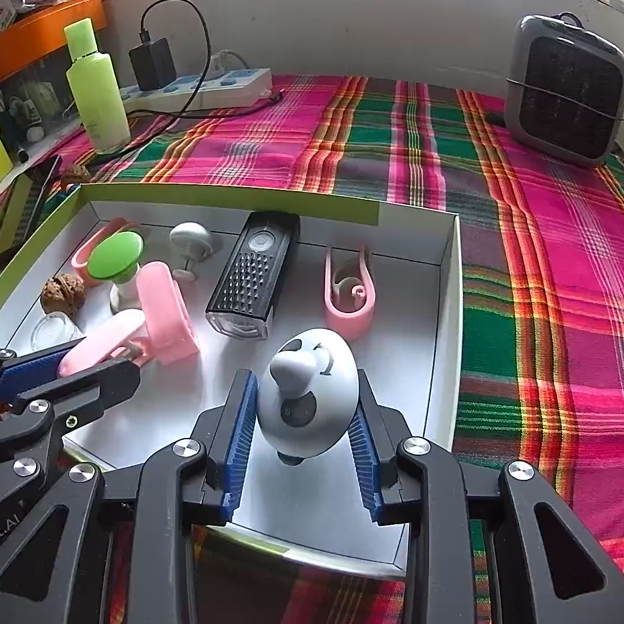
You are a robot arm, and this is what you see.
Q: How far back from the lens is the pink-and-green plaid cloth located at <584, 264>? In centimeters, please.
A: Approximately 16.6 centimeters.
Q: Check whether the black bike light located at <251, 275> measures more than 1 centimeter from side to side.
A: Yes.
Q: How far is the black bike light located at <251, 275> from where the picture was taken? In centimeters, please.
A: Approximately 15.1 centimeters.
